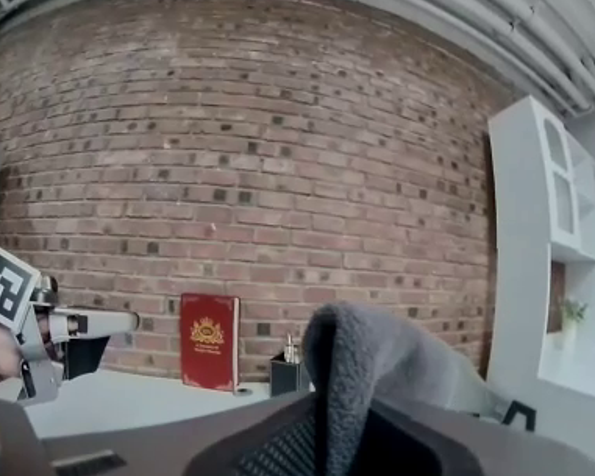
> Which sits in front relative to the camera, the cloth at (366,373) or point (274,331)?
A: point (274,331)
B: the cloth at (366,373)
B
> Estimate the camera's range to point (366,383).
A: 15 centimetres
B: 7 centimetres
B
> Where along the depth axis is point (459,110), counting from the camera?
A: 69 centimetres
B: 35 centimetres
C: 50 centimetres
D: 97 centimetres
D
> Estimate the distance between the camera and point (374,144).
A: 87 centimetres
B: 43 centimetres
A
> Point (486,311) is how far from the camera?
A: 83 centimetres
B: 41 centimetres
A
> i need the depth for point (228,426)
A: 3 centimetres
B: 6 centimetres
B
> Tell me how far into the scene point (153,389) sits, measured from the camera.
A: 57 centimetres
B: 166 centimetres
C: 97 centimetres
A
